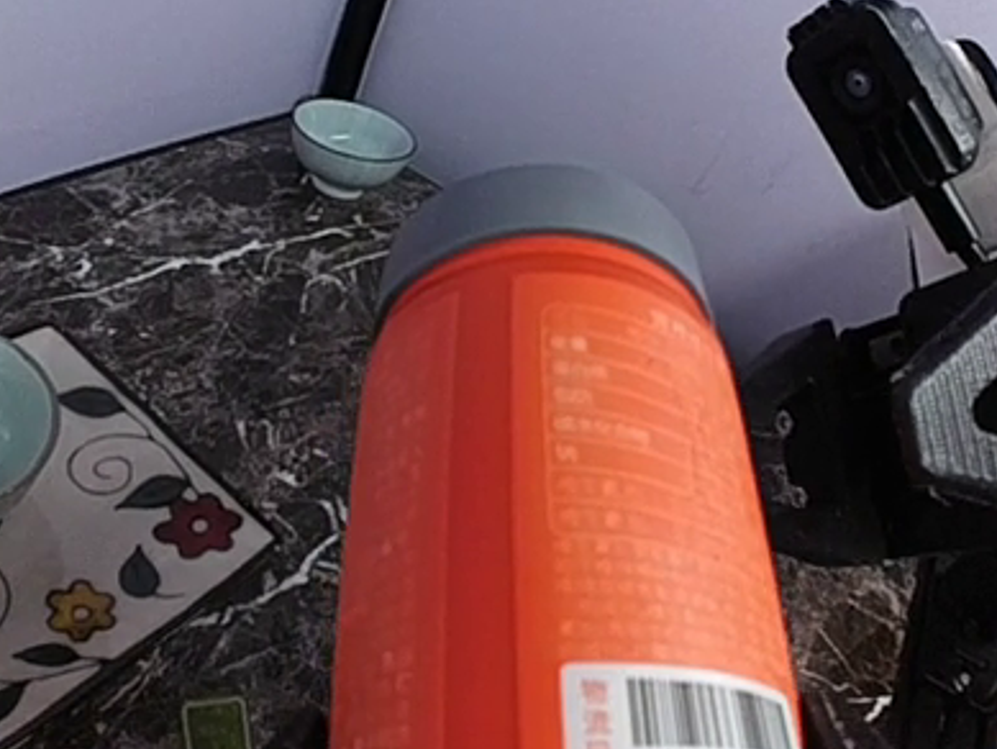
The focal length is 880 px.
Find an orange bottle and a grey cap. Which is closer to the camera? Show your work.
Orange bottle: at (567, 704), depth ≈ 6.9 cm
Grey cap: at (529, 201), depth ≈ 11.9 cm
Compare the depths: 6.9 < 11.9
Answer: orange bottle
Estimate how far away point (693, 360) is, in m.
0.107
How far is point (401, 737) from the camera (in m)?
0.070
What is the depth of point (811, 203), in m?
0.767
